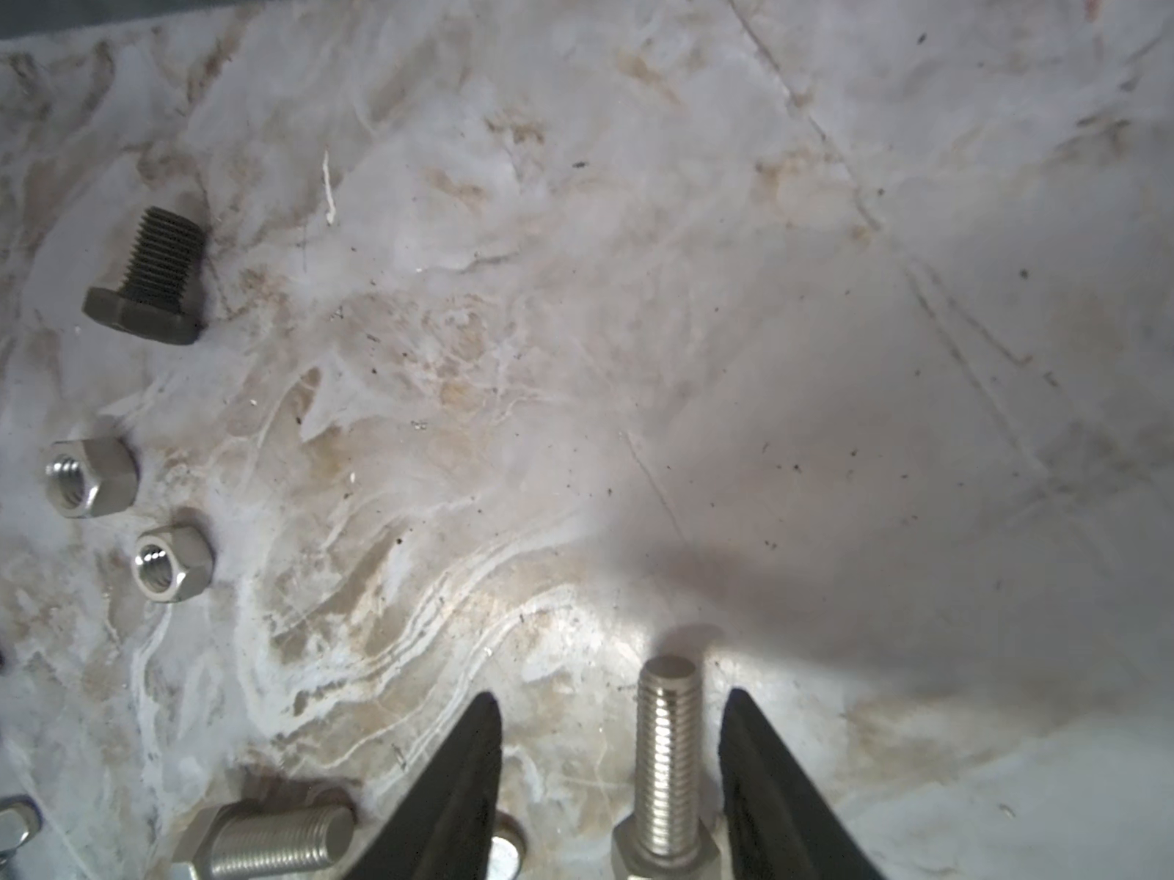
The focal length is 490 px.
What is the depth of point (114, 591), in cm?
17.6
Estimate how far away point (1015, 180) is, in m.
0.10
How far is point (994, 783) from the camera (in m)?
0.11
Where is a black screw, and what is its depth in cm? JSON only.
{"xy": [140, 309], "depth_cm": 13.6}
